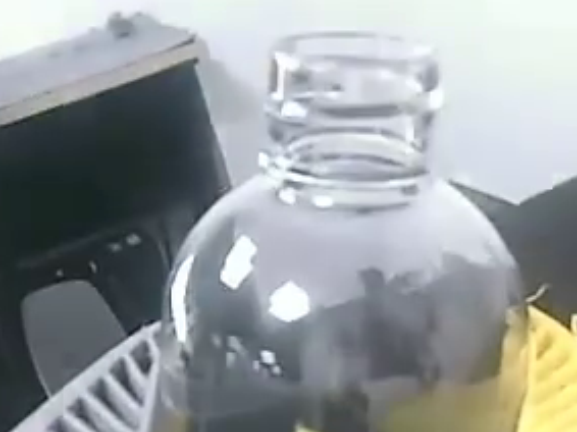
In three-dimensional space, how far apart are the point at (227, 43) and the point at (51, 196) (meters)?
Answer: Roughly 0.329 meters.
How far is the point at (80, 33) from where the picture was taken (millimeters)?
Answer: Roughly 1397 millimeters.
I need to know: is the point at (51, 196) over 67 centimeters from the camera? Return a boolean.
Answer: true
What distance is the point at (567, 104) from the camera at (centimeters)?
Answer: Estimated at 92.2 centimeters.
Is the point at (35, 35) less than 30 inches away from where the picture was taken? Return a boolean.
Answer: false
